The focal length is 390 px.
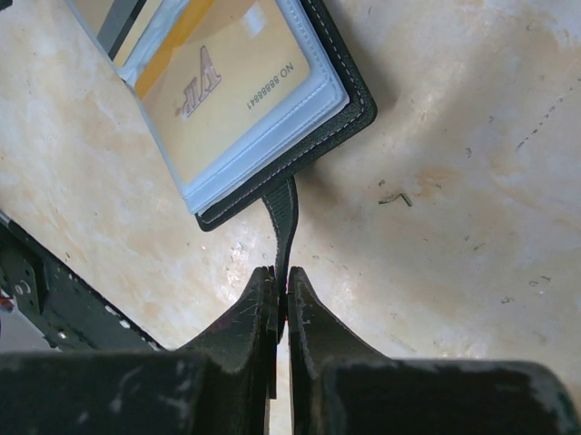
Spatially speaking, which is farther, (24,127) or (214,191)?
(24,127)

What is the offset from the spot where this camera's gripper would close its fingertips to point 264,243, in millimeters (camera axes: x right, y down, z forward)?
(-10, -9, 40)

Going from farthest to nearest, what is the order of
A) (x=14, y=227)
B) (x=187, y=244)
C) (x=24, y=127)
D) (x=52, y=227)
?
(x=14, y=227) > (x=52, y=227) > (x=24, y=127) > (x=187, y=244)

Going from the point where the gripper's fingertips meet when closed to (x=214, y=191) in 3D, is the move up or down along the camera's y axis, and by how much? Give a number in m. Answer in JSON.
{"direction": "up", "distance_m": 0.032}

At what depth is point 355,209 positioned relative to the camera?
15.6 centimetres

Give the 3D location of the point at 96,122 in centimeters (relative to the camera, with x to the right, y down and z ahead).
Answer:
(-10.9, -5.3, 22.1)

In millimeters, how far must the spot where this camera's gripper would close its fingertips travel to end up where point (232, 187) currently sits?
41

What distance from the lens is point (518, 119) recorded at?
114mm

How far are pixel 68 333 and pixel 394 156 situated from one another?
345mm

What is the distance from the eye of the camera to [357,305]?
17.5 cm

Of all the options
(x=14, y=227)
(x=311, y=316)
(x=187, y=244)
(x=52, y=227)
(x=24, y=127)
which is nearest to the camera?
(x=311, y=316)

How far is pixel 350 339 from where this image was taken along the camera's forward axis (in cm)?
8.1

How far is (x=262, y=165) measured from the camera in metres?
0.147

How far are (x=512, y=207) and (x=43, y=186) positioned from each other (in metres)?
0.297

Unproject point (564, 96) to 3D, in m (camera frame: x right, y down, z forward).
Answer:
(0.075, -0.033, 0.107)

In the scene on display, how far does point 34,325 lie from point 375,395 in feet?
1.535

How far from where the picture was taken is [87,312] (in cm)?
32.2

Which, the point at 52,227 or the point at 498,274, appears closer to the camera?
the point at 498,274

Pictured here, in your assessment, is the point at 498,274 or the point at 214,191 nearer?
the point at 498,274

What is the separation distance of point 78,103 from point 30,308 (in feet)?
0.823

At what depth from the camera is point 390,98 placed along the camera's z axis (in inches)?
5.17

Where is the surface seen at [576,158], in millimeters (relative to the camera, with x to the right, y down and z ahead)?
(82, -17, 111)

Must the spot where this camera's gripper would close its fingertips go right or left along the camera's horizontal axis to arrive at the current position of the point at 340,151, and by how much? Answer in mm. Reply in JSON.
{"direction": "right", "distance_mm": 22}

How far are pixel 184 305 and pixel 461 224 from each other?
17.7cm

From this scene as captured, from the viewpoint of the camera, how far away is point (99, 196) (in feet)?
0.819

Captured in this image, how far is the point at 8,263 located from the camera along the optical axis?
0.352 meters

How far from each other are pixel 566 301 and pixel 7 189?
376 millimetres
